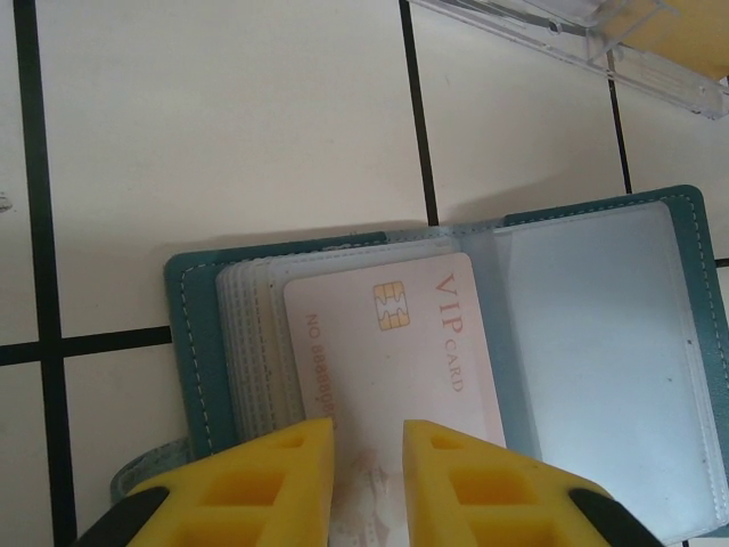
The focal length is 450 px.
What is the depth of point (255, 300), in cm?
10.0
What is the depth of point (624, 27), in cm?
18.5
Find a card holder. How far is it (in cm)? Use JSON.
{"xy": [592, 343], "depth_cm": 13.1}
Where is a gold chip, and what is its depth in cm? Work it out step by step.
Position in the image: (391, 304)
Endpoints: (387, 282), (395, 327)
Span in pixels = √((395 - 387)² + (327 - 282)²) = 46 px
Actual span ≈ 1.1 cm
Depth = focal length · actual span / span in pixels = 450 · 1.1 / 46 = 10.8 cm
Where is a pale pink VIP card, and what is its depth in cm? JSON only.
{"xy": [393, 353], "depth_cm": 11.3}
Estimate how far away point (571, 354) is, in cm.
13.1
